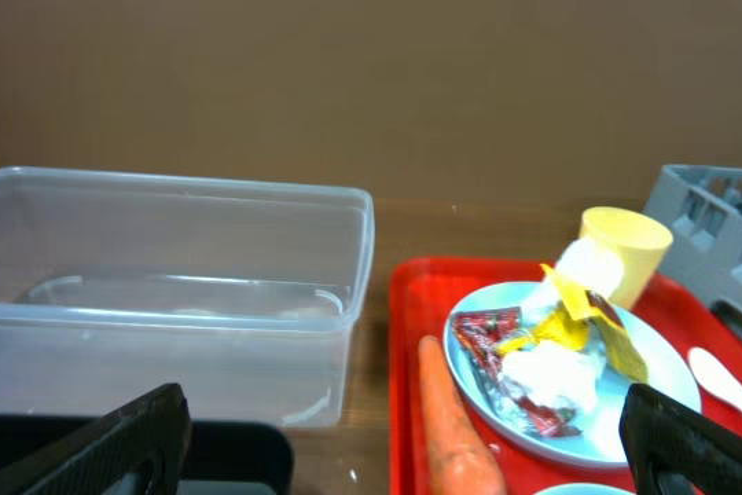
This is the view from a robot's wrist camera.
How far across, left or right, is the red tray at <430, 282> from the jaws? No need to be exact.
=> 2 cm right
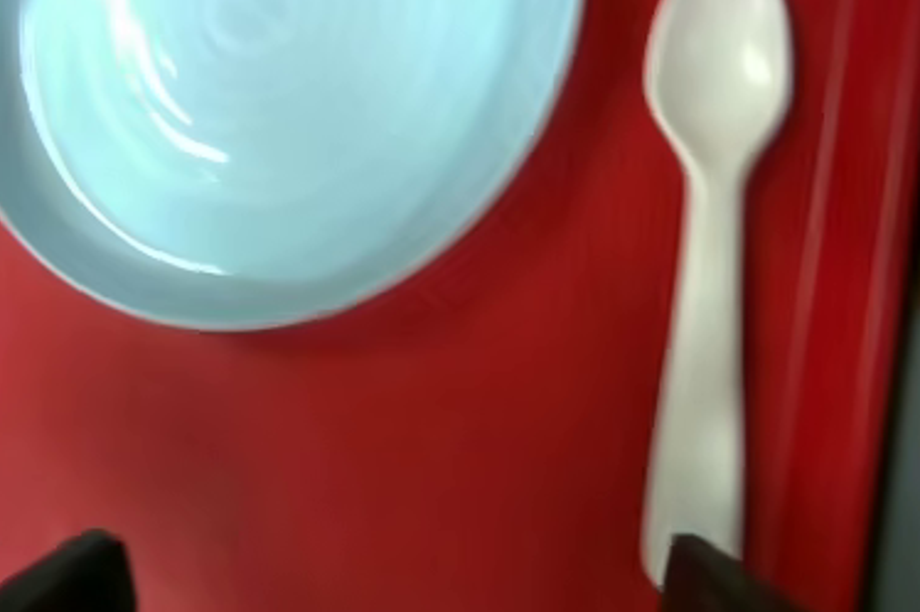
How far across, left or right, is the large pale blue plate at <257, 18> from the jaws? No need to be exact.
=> 4 cm left
